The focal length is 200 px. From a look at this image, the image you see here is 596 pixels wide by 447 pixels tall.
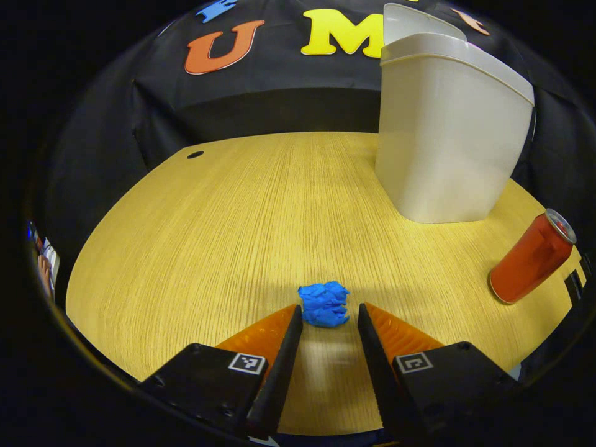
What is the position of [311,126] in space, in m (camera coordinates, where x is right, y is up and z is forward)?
(0.033, 0.364, 0.590)

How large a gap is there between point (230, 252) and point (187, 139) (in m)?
0.665

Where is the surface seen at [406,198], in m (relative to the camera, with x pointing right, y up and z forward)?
(0.143, 0.039, 0.234)

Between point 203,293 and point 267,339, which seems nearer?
point 267,339

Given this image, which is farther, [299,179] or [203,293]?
[299,179]

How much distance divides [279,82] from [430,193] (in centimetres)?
59.9

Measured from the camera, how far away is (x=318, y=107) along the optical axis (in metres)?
0.541

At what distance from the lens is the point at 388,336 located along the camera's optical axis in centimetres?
8.6

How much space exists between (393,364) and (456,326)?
141mm

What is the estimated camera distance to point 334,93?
50.2 centimetres

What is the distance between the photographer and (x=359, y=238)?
236 mm

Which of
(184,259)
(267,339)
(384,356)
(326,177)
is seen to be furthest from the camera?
(326,177)

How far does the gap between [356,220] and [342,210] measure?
3.0 centimetres

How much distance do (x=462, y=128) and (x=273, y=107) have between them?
1.915ft

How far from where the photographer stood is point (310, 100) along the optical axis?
1.727 feet

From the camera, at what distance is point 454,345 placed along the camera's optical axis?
0.178 ft

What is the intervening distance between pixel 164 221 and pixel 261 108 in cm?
50.4

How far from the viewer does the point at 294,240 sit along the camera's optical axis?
0.800 feet

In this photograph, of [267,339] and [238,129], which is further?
[238,129]

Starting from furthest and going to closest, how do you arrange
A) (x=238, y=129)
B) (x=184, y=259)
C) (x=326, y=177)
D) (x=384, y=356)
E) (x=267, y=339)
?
(x=238, y=129)
(x=326, y=177)
(x=184, y=259)
(x=267, y=339)
(x=384, y=356)

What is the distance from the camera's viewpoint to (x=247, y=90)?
0.508m

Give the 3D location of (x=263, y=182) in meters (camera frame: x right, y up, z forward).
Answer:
(-0.065, 0.084, 0.356)

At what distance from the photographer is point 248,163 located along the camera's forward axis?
1.413ft
